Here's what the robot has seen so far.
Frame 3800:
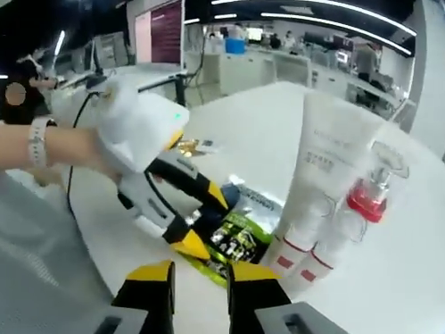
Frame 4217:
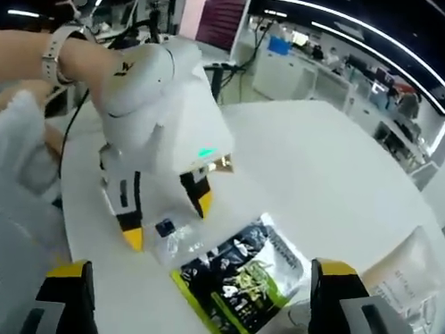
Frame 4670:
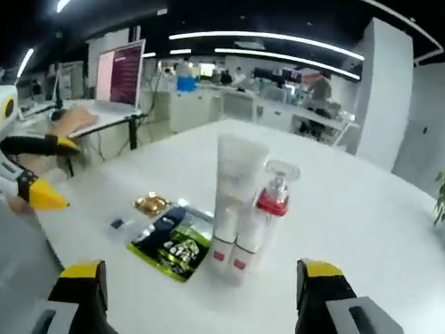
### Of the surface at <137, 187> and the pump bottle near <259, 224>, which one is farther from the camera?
surface at <137, 187>

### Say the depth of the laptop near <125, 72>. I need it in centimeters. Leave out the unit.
53.4

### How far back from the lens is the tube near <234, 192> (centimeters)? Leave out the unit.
21.7

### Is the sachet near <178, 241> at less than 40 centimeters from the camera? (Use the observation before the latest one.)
yes

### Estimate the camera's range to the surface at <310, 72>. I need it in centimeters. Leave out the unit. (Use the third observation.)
405.0

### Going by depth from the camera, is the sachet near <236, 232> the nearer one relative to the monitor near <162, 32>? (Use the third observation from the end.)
yes

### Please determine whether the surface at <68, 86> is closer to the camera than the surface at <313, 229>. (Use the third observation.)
no

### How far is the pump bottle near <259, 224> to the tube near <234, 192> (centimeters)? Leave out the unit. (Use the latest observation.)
4.9

